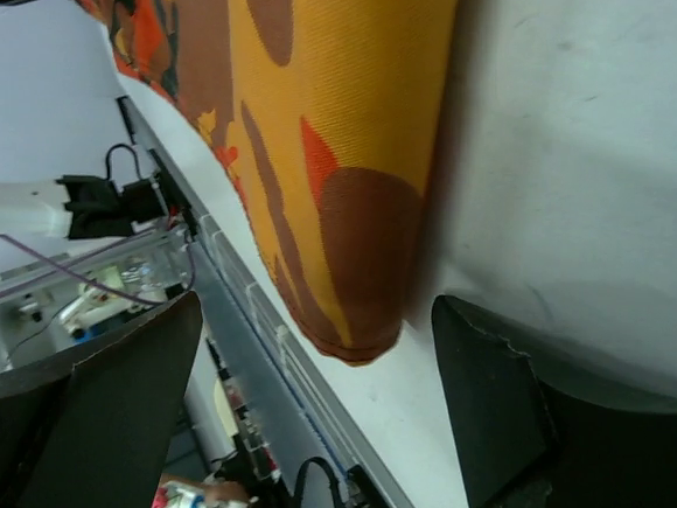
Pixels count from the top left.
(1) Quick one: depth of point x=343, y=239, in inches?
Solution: 4.8 in.
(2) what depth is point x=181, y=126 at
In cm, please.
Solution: Point x=181, y=126 sits about 43.7 cm away.
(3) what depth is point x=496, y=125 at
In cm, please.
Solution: It's about 10.0 cm away.
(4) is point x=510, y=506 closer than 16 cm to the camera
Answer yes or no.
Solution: yes
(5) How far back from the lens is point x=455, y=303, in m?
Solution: Point x=455, y=303 sits about 0.135 m away.
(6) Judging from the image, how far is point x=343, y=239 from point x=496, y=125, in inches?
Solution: The distance is about 1.8 in.
